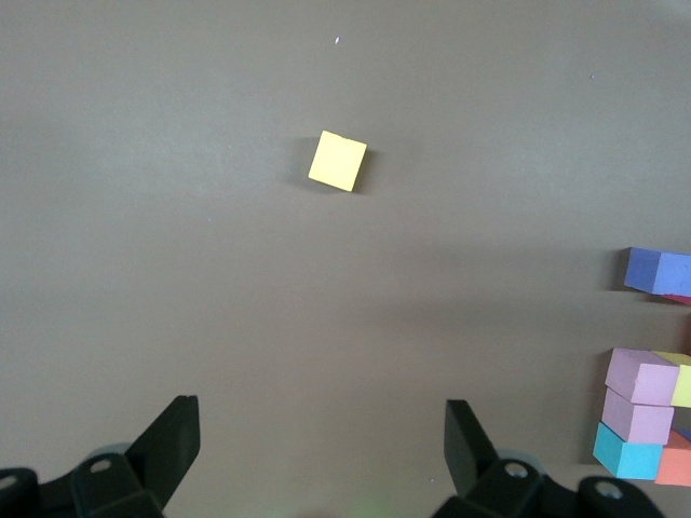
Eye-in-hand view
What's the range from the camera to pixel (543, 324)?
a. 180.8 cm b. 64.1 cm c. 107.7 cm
b
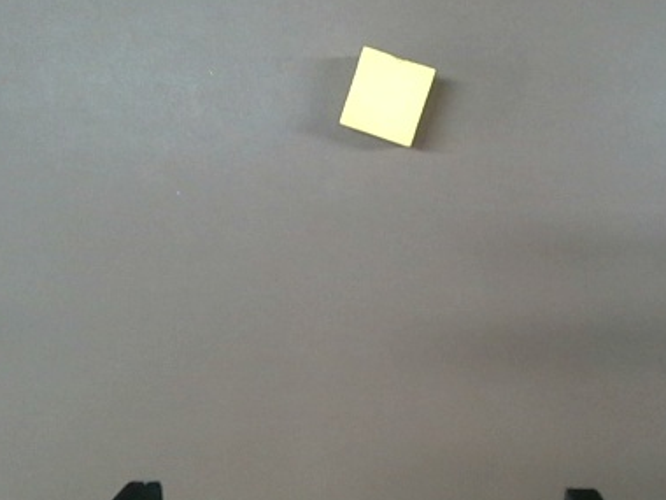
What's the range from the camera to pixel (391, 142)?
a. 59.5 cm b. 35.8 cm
a
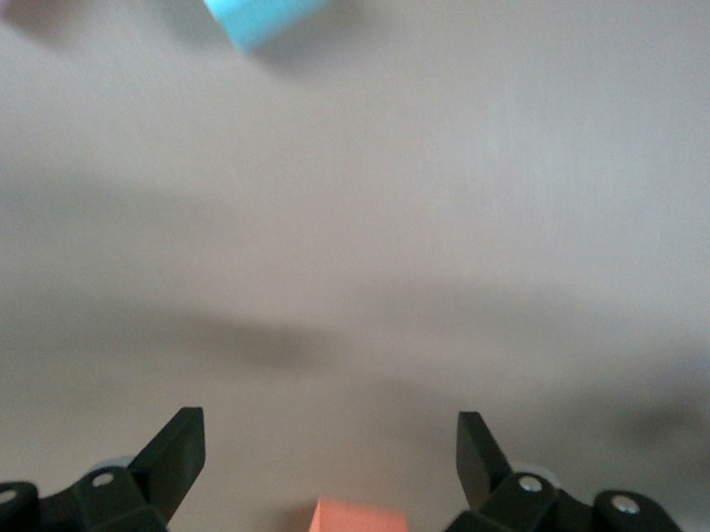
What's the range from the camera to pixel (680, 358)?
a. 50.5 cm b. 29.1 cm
b
